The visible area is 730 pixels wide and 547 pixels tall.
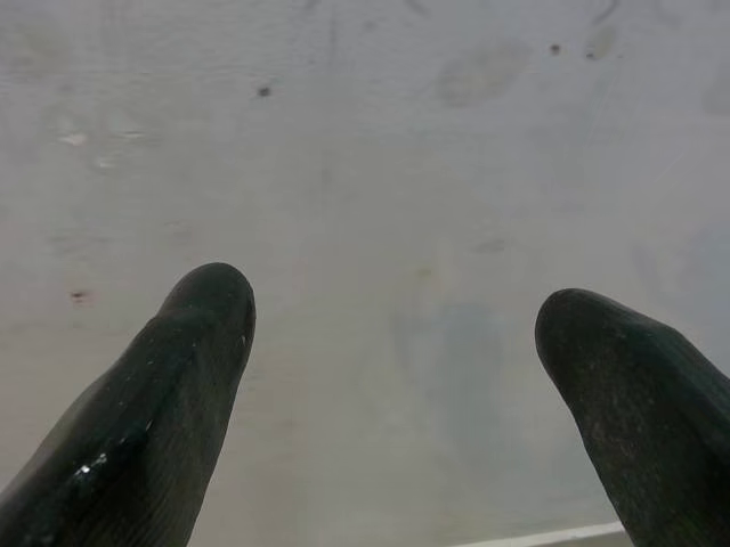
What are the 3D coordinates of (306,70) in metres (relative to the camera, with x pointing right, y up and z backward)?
(-0.050, 0.156, -0.352)

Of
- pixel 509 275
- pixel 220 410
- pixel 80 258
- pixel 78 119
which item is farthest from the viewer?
pixel 509 275

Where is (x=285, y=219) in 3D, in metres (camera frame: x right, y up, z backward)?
(-0.077, 0.049, -0.414)

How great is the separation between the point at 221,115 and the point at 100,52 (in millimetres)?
89

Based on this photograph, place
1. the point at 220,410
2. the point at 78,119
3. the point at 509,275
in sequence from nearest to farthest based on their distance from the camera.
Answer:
the point at 220,410 < the point at 78,119 < the point at 509,275

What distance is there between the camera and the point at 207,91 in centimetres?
34.8

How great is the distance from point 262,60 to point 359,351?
0.30 m

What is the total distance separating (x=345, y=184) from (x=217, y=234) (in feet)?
0.40

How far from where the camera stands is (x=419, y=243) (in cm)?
45.2

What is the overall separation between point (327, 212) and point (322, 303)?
10.1cm

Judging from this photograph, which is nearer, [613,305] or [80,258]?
[613,305]

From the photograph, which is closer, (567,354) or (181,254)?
(567,354)

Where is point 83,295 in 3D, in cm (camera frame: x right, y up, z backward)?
(-26.7, -2.1, -42.4)

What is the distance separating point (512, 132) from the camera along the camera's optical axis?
409 mm

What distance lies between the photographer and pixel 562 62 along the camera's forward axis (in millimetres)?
383

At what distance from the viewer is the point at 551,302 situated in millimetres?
100

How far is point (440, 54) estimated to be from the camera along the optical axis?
0.36 metres

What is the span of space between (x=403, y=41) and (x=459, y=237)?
18.7 cm

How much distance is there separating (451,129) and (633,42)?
6.55 inches

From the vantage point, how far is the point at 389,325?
1.638 feet

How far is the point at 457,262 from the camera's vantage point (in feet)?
1.55

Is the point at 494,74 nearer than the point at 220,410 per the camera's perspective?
No

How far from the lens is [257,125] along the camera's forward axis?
1.205 ft
